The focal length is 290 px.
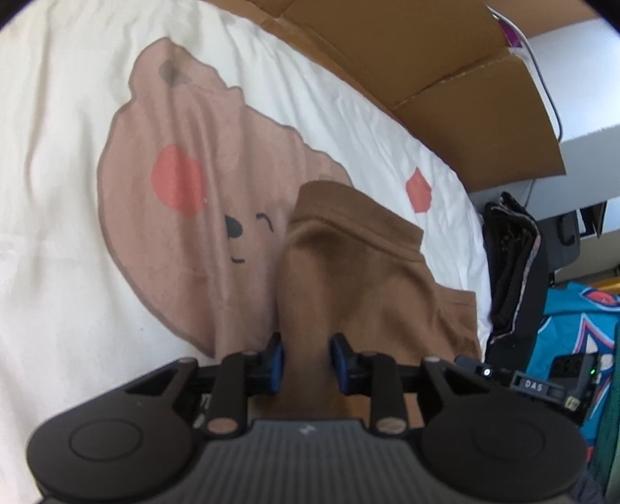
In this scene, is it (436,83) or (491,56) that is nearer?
(491,56)

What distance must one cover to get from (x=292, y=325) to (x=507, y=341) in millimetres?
378

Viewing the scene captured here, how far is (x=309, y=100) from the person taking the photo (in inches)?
8.65

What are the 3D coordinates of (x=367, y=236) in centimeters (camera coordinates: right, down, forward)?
(3.7, -2.0, 17.4)

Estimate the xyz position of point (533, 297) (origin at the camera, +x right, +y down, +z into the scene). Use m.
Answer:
(0.360, 0.047, 0.351)

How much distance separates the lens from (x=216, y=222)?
14.2 centimetres

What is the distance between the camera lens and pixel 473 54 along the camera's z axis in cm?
24.3

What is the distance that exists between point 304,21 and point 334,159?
24.2 centimetres

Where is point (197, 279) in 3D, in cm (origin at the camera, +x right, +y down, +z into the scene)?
(-5.3, 0.6, 13.2)

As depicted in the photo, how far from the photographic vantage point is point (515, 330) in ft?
1.087

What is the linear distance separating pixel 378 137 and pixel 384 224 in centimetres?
16.1

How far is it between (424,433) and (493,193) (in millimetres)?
532

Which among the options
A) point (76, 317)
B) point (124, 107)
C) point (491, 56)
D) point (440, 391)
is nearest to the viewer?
point (440, 391)

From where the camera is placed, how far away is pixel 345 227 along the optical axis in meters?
0.166

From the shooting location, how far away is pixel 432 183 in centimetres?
34.3

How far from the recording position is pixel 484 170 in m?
0.398

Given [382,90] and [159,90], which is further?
[382,90]

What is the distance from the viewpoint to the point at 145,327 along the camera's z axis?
113 mm

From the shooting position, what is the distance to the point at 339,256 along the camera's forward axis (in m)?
0.168

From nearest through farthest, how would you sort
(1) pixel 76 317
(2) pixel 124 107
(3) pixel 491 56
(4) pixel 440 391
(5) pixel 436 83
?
(4) pixel 440 391, (1) pixel 76 317, (2) pixel 124 107, (3) pixel 491 56, (5) pixel 436 83

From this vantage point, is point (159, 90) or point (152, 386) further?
point (159, 90)

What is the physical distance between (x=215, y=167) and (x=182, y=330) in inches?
3.52

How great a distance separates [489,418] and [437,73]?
0.403m
